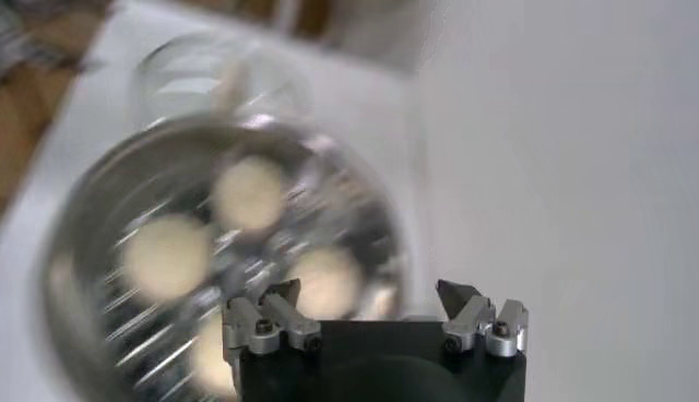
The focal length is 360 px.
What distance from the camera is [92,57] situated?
1.867 feet

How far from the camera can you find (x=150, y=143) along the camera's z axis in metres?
0.32

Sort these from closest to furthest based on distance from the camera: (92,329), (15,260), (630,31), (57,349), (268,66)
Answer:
(57,349), (92,329), (630,31), (15,260), (268,66)

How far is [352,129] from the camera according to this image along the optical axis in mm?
692

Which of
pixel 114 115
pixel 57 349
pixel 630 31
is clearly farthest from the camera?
pixel 114 115

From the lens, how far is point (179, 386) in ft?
0.99

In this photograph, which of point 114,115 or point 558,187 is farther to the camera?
point 114,115

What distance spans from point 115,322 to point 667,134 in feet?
1.64

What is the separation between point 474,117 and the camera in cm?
58.3

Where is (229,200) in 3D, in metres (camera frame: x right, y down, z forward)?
(-0.128, -0.002, 0.369)

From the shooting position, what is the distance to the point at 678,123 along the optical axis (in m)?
0.29

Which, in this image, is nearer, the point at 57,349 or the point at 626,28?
the point at 57,349

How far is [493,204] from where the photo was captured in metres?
0.50

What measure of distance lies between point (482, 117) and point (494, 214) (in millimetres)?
166

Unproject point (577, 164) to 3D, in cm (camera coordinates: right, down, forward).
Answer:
(24.0, -4.1, 38.1)

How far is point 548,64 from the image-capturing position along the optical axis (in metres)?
0.44

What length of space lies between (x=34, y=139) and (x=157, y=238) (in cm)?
123.6

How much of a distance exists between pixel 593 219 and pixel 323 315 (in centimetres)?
28.3

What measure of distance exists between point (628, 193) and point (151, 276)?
43.6 centimetres

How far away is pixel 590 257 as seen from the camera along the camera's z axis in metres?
0.35

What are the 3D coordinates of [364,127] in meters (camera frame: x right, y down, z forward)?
(0.021, -0.148, 0.707)

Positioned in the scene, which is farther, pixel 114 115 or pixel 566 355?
pixel 114 115

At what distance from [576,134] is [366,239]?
0.26m
